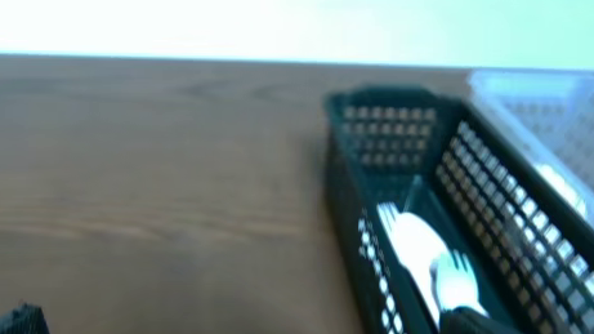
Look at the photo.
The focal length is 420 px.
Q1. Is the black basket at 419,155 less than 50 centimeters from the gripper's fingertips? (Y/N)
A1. Y.

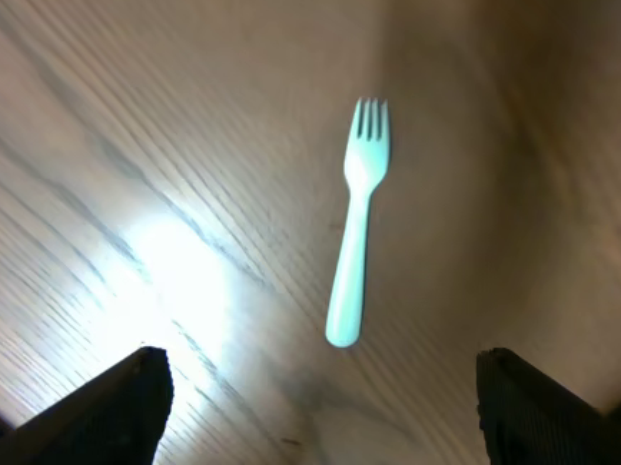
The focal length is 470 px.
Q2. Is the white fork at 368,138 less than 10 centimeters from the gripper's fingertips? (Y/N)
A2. N.

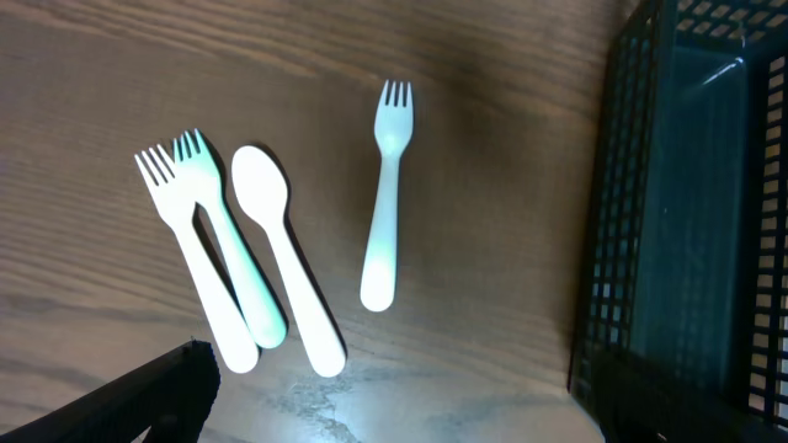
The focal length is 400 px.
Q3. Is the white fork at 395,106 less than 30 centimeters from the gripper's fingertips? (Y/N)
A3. Y.

